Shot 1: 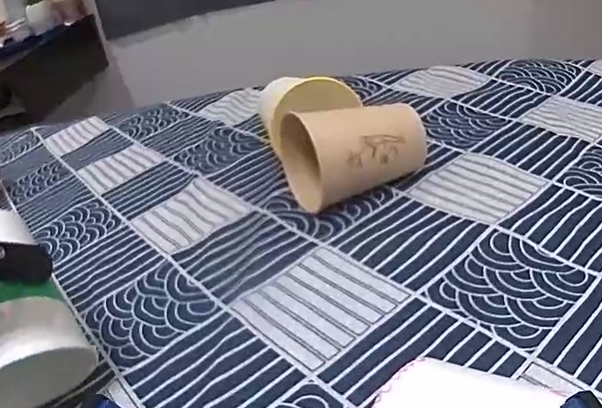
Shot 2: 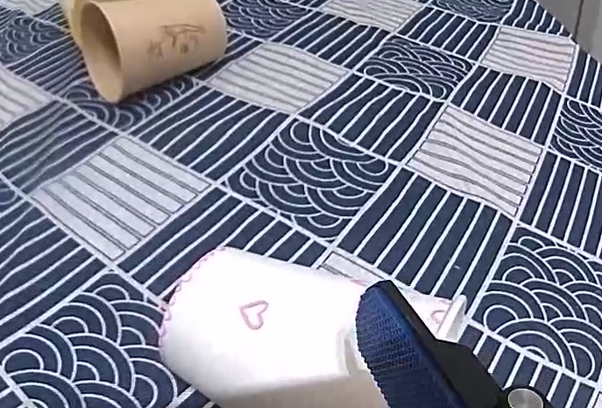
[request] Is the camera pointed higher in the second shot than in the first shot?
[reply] no
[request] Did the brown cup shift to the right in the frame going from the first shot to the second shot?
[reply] no
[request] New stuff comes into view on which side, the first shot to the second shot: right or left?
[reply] right
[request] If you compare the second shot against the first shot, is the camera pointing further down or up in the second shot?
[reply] down
